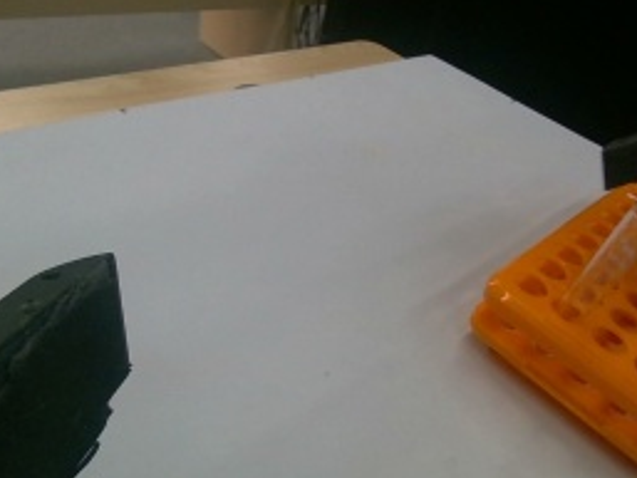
Question: Between point (390, 439) and point (197, 308), which is nearer the lens?
Answer: point (390, 439)

Question: Can you tell me which is farther away, point (539, 377) or point (454, 276)?
Answer: point (454, 276)

Question: How far away does point (157, 310) sit from the point where this was shot? Use m.
Answer: 0.283

Question: What's the camera's distance to point (219, 300)? Use m.
Answer: 0.296

Question: How far back from the lens is point (415, 407)? Use m.
Answer: 0.263

